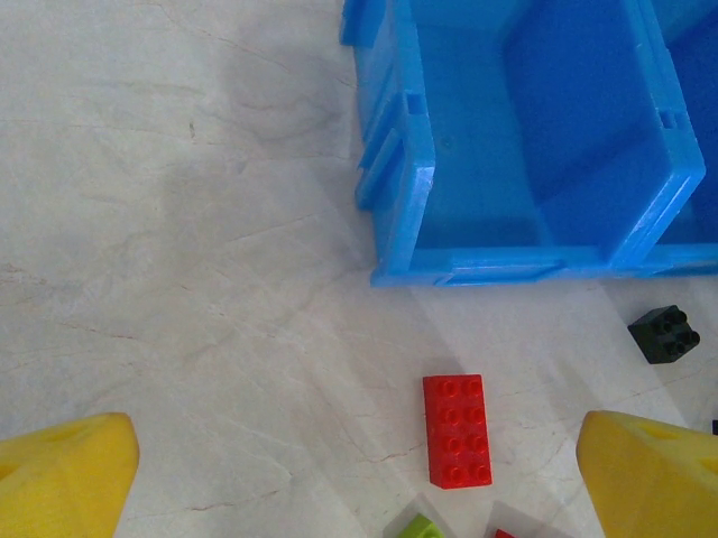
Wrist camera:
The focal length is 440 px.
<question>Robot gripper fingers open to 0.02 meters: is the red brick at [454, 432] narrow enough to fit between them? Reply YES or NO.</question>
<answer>NO.</answer>
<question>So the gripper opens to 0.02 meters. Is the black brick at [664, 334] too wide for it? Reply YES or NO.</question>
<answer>YES.</answer>
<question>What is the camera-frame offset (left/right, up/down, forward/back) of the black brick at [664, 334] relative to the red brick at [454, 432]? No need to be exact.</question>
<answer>Right 0.16 meters, up 0.05 meters and forward 0.05 meters.</answer>
